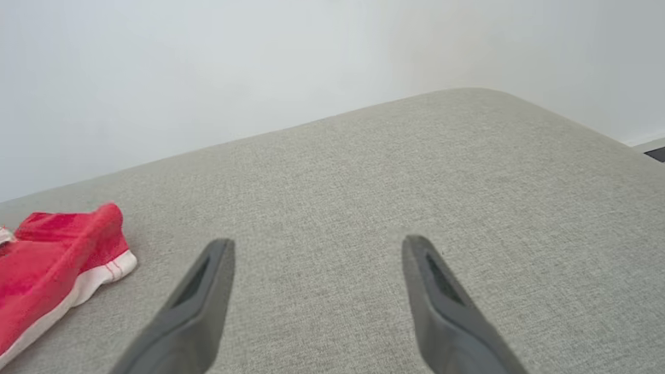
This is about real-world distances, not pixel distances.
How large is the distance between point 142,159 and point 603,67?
774mm

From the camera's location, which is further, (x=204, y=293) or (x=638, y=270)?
(x=638, y=270)

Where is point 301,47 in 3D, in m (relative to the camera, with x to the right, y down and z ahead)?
(-0.043, -0.195, 0.615)

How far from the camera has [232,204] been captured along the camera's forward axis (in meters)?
0.319

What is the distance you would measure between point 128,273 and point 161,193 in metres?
0.110

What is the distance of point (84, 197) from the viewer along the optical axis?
380 millimetres

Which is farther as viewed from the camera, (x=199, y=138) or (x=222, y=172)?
(x=199, y=138)

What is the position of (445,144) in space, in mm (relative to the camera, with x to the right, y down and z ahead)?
(97, -35, 362)

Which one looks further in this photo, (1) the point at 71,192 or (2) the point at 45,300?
(1) the point at 71,192

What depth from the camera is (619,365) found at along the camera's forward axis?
0.166m

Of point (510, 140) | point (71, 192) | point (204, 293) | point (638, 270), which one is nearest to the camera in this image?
point (204, 293)

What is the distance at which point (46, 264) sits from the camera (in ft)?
0.767

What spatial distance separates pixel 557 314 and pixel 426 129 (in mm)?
235

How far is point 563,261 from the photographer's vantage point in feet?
0.723

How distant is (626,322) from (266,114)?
0.543 meters

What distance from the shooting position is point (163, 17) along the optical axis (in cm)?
56.4

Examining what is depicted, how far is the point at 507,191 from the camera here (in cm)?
28.4

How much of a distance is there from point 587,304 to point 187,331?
0.194 meters

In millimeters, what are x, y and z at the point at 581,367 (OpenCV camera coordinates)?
(107, 77, 168)

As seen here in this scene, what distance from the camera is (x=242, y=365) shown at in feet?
0.629

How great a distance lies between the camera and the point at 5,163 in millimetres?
588

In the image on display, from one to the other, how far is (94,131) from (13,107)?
0.332ft

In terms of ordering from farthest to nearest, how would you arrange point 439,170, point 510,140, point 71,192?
point 71,192 > point 510,140 > point 439,170
